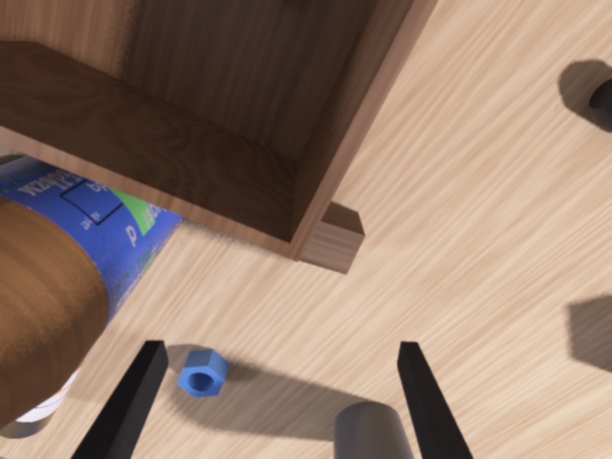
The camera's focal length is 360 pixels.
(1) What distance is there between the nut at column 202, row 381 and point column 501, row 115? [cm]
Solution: 22.1 centimeters
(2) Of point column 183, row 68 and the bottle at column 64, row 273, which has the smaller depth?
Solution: the bottle at column 64, row 273
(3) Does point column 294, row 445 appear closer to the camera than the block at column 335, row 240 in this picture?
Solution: nope
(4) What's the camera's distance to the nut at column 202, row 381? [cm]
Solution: 22.7 centimeters
